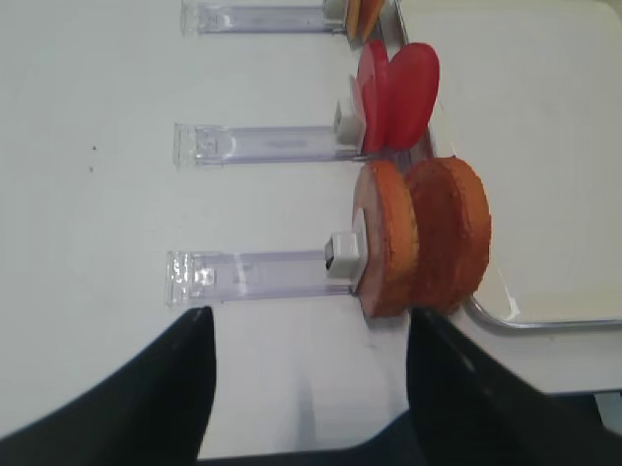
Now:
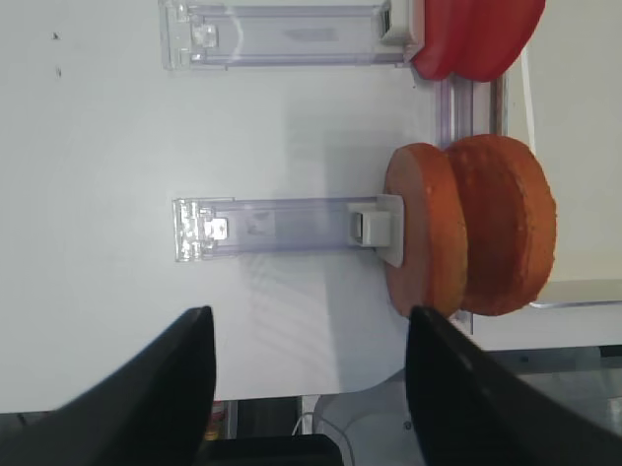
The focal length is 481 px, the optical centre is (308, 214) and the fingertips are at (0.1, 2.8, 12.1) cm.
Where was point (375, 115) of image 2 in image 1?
[340, 192]
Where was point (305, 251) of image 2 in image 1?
[287, 298]
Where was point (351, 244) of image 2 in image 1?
[328, 285]
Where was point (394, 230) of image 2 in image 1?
[360, 243]
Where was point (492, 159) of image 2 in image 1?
[434, 173]
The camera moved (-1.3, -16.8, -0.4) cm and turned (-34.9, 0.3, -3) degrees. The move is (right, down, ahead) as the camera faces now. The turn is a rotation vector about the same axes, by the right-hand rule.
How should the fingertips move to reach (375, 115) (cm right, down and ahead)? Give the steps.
In image 1: (340, 192)
Lens distortion: small
Without the rotation = (340, 192) rotated by (34.9, -0.3, 3) degrees = (356, -153)
Shift in y = -153 − 115 = -268 px
Pixels from centre = -153 − 214 = -367 px
Depth = (focal length × move down − pixels from centre × move ahead) ÷ shift = (481 × (-16.8) − (-367) × (-0.4)) ÷ (-268) = (-8080.8 − 146.8) ÷ (-268) = -8227.6 ÷ (-268) = 30.7 cm
Right of the camera = (x − centre x) × depth ÷ focal length = (375 − 308) × 30.7 ÷ 481 = 4.3 cm
Down from the camera = (y − centre y) × depth ÷ focal length = (115 − 214) × 30.7 ÷ 481 = -6.3 cm
From the fingertips = (right, down, depth) − fingertips = (4.3, -6.3, 30.7) − (0.1, 2.8, 12.1) = (4.2, -9.1, 18.6) cm
Is that point where the fingertips would close? no
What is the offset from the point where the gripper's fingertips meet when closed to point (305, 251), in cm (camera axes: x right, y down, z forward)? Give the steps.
In image 1: (287, 298)
Lens distortion: small
Without the rotation = (287, 298) rotated by (34.9, -0.3, 3) degrees = (286, -12)
Shift in y = -12 − 251 = -263 px
Pixels from centre = -12 − 214 = -226 px
Depth = (focal length × move down − pixels from centre × move ahead) ÷ shift = (481 × (-16.8) − (-226) × (-0.4)) ÷ (-263) = (-8080.8 − 90.4) ÷ (-263) = -8171.2 ÷ (-263) = 31.1 cm
Right of the camera = (x − centre x) × depth ÷ focal length = (305 − 308) × 31.1 ÷ 481 = -0.2 cm
Down from the camera = (y − centre y) × depth ÷ focal length = (251 − 214) × 31.1 ÷ 481 = 2.4 cm
From the fingertips = (right, down, depth) − fingertips = (-0.2, 2.4, 31.1) − (0.1, 2.8, 12.1) = (-0.3, -0.4, 19.0) cm
Is that point where the fingertips would close? no
